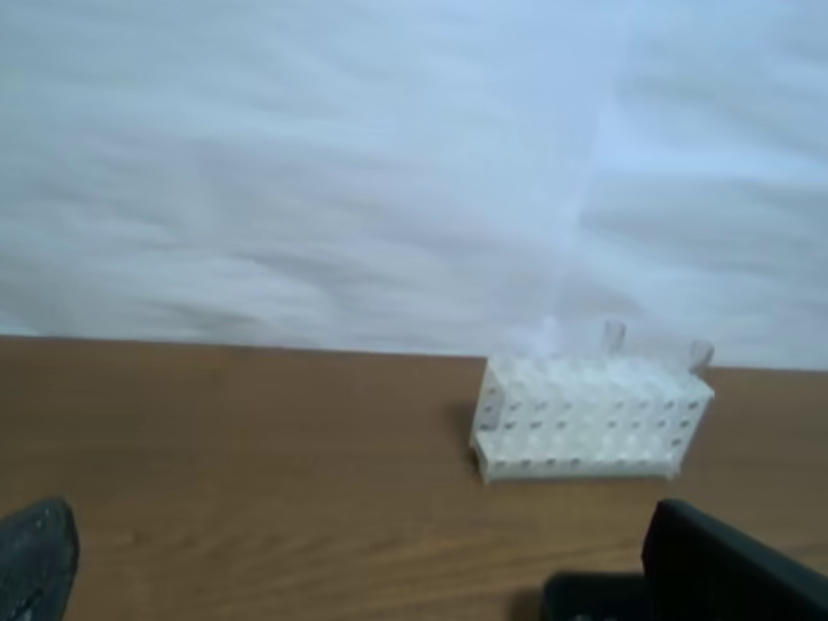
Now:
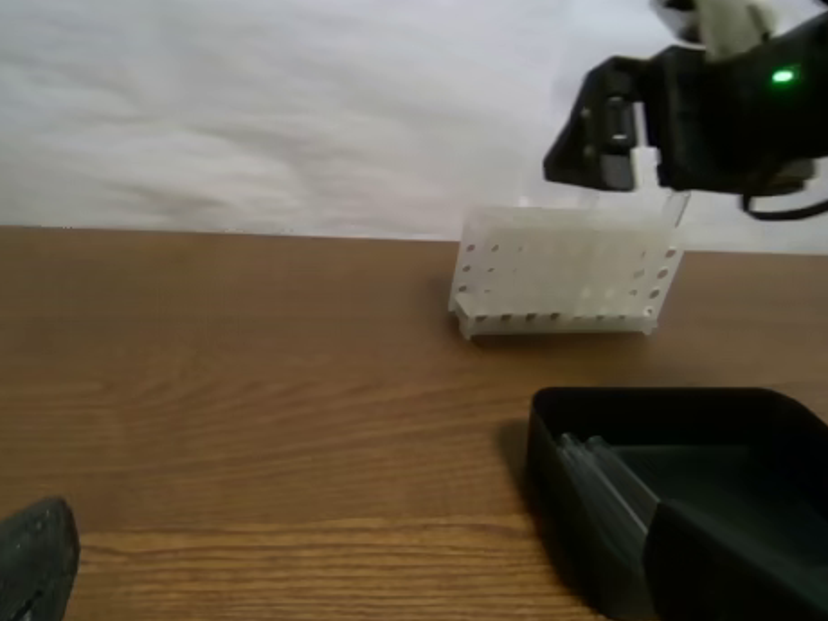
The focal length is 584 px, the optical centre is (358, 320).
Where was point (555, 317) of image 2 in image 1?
[575, 462]
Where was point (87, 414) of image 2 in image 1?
[117, 573]
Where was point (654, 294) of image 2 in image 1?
[676, 441]
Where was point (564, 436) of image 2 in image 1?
[577, 618]
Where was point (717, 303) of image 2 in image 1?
[745, 436]
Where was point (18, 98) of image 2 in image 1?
[69, 227]
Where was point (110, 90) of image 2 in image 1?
[153, 221]
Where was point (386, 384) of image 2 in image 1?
[404, 539]
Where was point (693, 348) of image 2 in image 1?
[718, 495]
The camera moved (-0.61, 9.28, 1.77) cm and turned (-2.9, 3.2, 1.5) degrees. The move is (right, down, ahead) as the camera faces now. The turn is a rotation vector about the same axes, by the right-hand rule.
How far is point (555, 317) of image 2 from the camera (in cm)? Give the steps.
In image 1: (575, 462)
Lens distortion: small
With the camera's turn undone = (575, 462) rotated by (2.9, -3.2, -1.5) degrees = (540, 424)
Disparity in y = 424 - 317 = 107 px
Pixels from centre = 424 - 320 = 104 px
Depth = (focal length * move down - pixels from centre * move ahead) / disparity = (584 * 9.28 - 104 * 1.77) / 107 = (5419.52 - 184.08) / 107 = 5235.44 / 107 = 48.9 cm
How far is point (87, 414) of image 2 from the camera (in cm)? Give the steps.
In image 1: (117, 573)
Lens distortion: small
With the camera's turn undone = (117, 573) rotated by (2.9, -3.2, -1.5) degrees = (90, 551)
Disparity in y = 551 - 414 = 137 px
Pixels from centre = 551 - 320 = 231 px
Depth = (focal length * move down - pixels from centre * move ahead) / disparity = (584 * 9.28 - 231 * 1.77) / 137 = (5419.52 - 408.87) / 137 = 5010.65 / 137 = 36.6 cm
